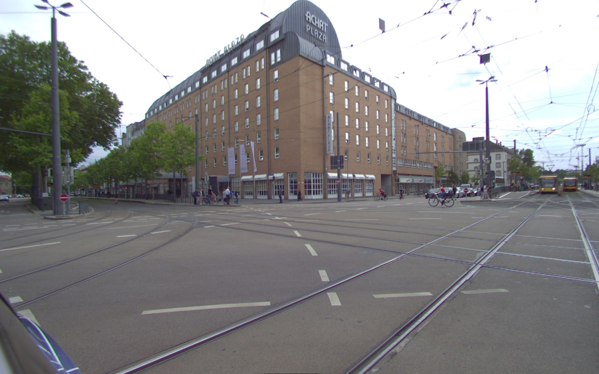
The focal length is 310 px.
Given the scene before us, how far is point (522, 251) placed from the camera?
22.6 feet

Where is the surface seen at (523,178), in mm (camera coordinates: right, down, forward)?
(47003, -1562, 64064)

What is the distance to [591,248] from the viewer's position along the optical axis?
23.6ft

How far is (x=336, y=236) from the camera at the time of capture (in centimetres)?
984

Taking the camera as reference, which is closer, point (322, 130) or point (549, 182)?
point (322, 130)

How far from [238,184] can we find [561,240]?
4893 centimetres

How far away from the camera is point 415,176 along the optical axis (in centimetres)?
7366

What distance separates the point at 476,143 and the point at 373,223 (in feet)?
93.2

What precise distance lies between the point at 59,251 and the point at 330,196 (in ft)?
134

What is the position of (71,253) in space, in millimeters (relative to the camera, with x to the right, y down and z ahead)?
(-5565, 1632, 7749)

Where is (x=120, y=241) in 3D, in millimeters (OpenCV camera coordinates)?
(-5347, 1665, 9562)

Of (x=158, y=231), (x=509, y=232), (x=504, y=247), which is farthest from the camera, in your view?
(x=158, y=231)

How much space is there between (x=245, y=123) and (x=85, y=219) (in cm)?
3602

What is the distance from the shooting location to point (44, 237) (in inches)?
423

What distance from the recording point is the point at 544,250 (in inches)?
274

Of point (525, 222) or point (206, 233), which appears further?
point (525, 222)

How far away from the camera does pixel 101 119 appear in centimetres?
4436

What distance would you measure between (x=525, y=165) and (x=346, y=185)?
36724 mm

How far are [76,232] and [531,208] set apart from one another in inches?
961

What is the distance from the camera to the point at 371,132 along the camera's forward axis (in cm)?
5709

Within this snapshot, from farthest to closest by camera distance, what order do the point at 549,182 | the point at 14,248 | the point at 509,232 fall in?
the point at 549,182 > the point at 509,232 > the point at 14,248

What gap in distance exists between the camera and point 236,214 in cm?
1953

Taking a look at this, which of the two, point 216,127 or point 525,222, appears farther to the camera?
point 216,127
